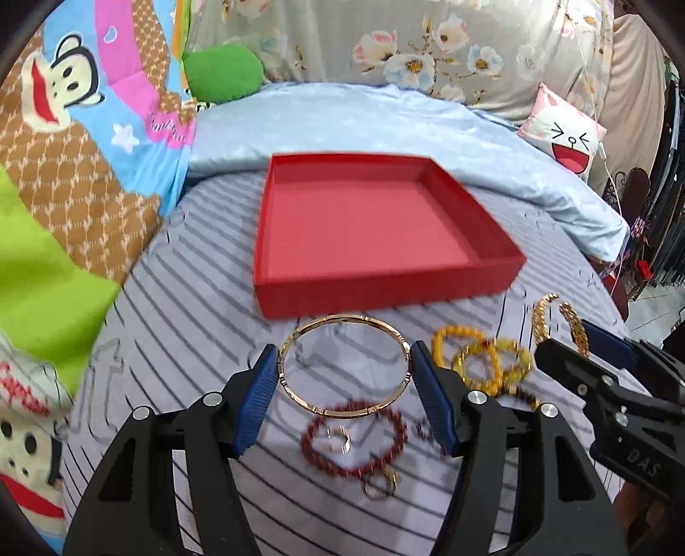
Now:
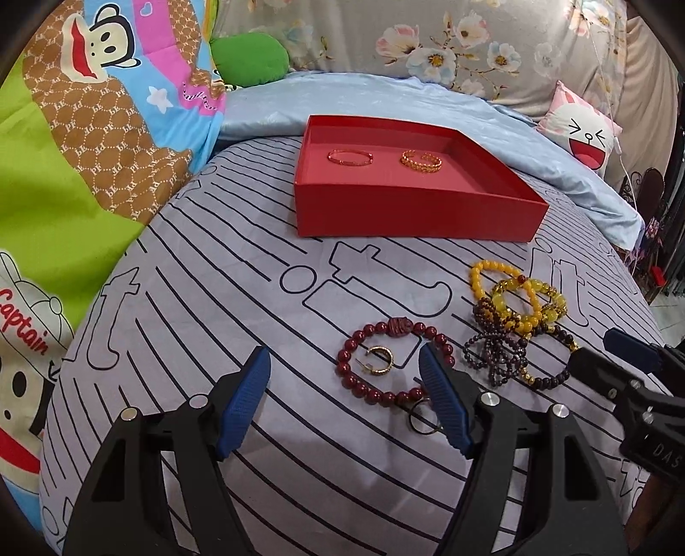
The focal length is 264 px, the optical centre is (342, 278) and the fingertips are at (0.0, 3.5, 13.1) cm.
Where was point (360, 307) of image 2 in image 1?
[322, 388]
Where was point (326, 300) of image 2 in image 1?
[290, 382]
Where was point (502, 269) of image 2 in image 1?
[466, 333]
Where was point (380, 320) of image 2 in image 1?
[340, 400]
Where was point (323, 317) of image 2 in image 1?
[288, 400]
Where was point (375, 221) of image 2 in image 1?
[340, 298]
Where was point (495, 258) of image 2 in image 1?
[462, 320]
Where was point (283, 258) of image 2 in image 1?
[249, 336]
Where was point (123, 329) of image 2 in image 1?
[116, 403]
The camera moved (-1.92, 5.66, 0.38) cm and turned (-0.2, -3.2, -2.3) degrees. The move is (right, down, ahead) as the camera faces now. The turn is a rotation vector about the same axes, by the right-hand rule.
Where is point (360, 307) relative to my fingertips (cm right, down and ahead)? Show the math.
Match in image 1: (322, 388)
Lens distortion: too large to triangulate
Estimated depth ≈ 16.8 cm
Right of the camera = (x − centre x) × depth ÷ focal length = (360 − 342) × 16.8 ÷ 264 = 1.1 cm
Down from the camera = (y − centre y) × depth ÷ focal length = (307 − 278) × 16.8 ÷ 264 = 1.8 cm
From the fingertips = (right, down, depth) − fingertips = (1.1, 1.8, 16.8) − (0.0, 3.5, 13.1) = (1.1, -1.7, 3.7) cm
Between the fingers? no
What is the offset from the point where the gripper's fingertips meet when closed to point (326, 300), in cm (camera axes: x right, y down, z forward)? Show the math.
Match in image 1: (290, 382)
Lens distortion: too large to triangulate
Estimated depth ≈ 17.1 cm
Right of the camera = (x − centre x) × depth ÷ focal length = (326 − 342) × 17.1 ÷ 264 = -1.0 cm
Down from the camera = (y − centre y) × depth ÷ focal length = (300 − 278) × 17.1 ÷ 264 = 1.4 cm
From the fingertips = (right, down, depth) − fingertips = (-1.0, 1.4, 17.1) − (0.0, 3.5, 13.1) = (-1.0, -2.1, 4.0) cm
Between the fingers? no
